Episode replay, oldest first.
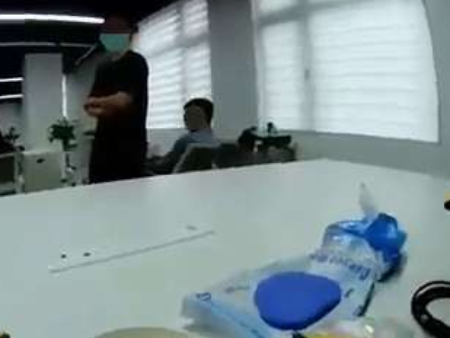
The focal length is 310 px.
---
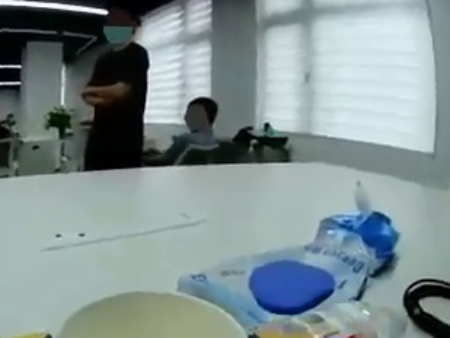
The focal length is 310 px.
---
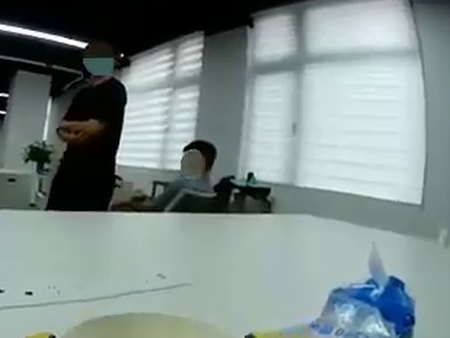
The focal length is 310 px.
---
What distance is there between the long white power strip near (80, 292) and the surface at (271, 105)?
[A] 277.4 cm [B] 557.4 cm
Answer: A
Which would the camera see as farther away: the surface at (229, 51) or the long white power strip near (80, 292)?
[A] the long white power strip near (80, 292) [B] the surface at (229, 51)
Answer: B
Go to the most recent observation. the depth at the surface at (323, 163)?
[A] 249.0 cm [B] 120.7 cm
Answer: A
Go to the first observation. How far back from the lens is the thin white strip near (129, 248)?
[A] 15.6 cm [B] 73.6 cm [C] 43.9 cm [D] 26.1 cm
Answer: C
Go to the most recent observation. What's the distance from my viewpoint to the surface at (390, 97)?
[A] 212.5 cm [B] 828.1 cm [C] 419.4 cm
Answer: A
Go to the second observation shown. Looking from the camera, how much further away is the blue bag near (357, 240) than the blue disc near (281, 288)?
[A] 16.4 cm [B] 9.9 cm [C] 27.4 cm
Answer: B
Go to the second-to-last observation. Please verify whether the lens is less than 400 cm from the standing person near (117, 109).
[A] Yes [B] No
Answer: A
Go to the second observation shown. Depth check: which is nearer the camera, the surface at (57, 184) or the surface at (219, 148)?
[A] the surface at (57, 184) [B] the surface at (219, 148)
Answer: A
